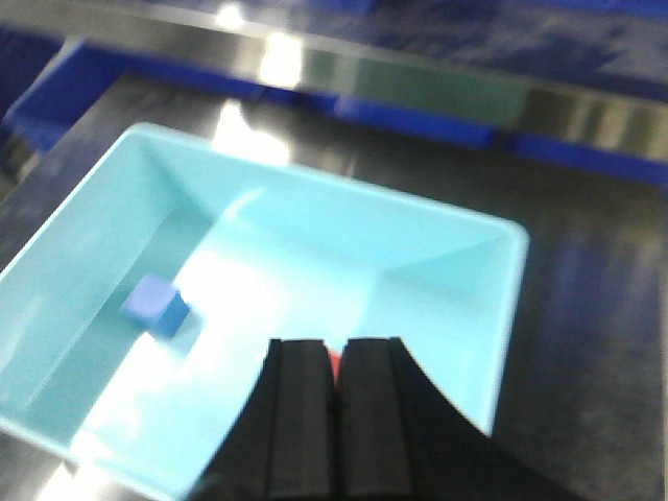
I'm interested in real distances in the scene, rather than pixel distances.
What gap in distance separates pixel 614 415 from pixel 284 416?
36.9 cm

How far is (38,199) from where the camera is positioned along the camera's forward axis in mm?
510

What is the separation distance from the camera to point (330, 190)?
15.28 inches

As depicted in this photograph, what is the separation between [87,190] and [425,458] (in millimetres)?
380

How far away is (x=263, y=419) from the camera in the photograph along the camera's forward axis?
8.9cm

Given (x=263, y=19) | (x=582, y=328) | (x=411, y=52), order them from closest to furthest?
1. (x=582, y=328)
2. (x=411, y=52)
3. (x=263, y=19)

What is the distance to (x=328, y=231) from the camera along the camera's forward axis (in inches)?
16.92

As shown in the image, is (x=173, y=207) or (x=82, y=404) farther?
(x=173, y=207)

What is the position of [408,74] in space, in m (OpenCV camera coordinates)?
(0.068, -0.146, 0.474)

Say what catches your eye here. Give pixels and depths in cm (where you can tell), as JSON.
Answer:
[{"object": "red cube", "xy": [335, 363]}, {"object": "blue cube", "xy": [157, 309], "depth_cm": 38.9}]

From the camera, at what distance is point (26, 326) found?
368 mm

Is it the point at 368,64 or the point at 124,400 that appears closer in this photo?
the point at 124,400

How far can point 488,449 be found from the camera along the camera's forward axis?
0.260 feet

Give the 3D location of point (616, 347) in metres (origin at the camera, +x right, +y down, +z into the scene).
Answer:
(0.220, 0.088, 0.406)

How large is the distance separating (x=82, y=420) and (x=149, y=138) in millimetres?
220

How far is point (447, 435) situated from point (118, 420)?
35.7cm

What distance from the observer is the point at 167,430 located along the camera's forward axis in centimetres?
37.1

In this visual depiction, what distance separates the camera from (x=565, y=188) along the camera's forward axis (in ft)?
1.654
